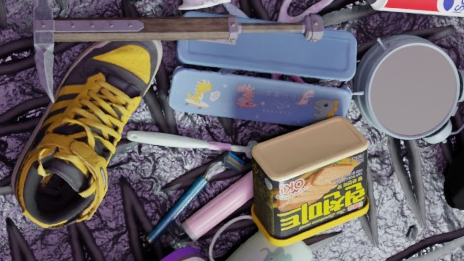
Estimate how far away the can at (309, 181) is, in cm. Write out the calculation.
Opposite edges: (310, 124), (309, 236)
True size across the view: about 12.7 cm
Apparent size = sqrt((310 - 309)^2 + (236 - 124)^2) = 112 px
Focal length: about 920 px
Distance = focal length * true size / apparent size = 920 * 12.7 / 112 = 104.3 cm
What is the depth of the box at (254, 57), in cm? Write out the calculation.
Opposite edges: (171, 77), (352, 77)
True size across the view: about 20.4 cm
Apparent size = 352 - 171 = 181 px
Distance = focal length * true size / apparent size = 920 * 20.4 / 181 = 103.7 cm
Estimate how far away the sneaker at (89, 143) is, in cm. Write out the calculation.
Opposite edges: (121, 42), (42, 227)
True size across the view: about 21.2 cm
Apparent size = sqrt((121 - 42)^2 + (227 - 42)^2) = 201 px
Distance = focal length * true size / apparent size = 920 * 21.2 / 201 = 97.0 cm
